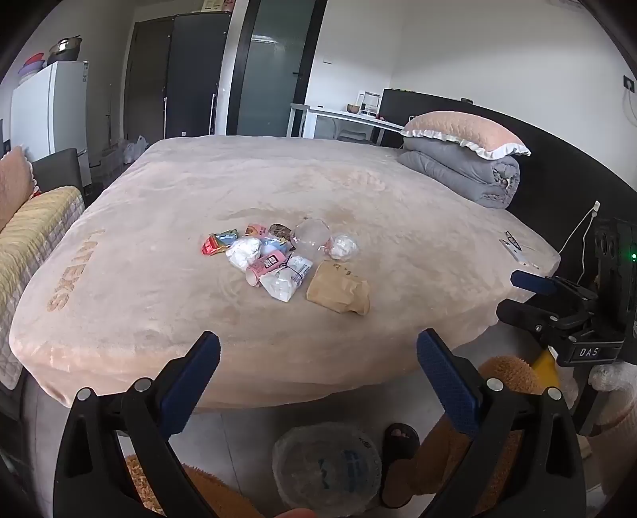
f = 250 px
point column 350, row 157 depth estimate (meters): 1.146
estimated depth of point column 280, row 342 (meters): 0.284
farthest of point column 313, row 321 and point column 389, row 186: point column 389, row 186
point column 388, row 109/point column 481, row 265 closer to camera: point column 481, row 265
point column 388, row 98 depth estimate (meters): 2.036
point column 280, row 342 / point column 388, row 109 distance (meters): 2.552
